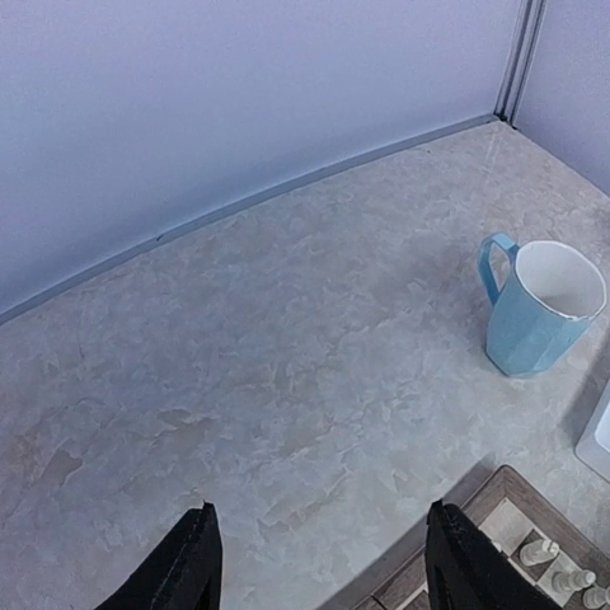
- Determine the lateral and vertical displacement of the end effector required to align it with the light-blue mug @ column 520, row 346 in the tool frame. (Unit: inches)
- Right: 6.5 inches; down: 3.6 inches
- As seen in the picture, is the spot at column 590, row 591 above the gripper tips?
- No
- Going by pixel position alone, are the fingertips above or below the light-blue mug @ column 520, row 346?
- Below
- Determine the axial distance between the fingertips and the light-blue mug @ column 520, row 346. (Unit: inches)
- 9.0 inches
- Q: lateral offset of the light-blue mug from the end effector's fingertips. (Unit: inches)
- Right: 6.5 inches
